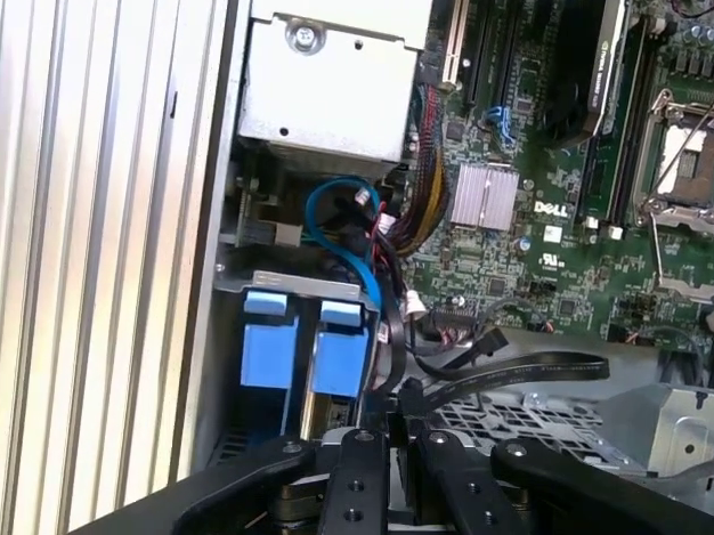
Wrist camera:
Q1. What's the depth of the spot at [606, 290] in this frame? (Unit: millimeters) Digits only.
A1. 342

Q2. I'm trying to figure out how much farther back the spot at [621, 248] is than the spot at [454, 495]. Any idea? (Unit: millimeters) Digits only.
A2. 251

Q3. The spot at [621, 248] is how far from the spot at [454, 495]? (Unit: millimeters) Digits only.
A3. 315

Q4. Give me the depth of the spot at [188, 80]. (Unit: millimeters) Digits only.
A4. 319

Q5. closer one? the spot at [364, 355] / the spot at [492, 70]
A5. spot at [364, 355]

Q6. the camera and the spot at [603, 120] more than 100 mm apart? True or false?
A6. true

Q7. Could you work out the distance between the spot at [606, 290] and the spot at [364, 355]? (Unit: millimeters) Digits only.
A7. 242

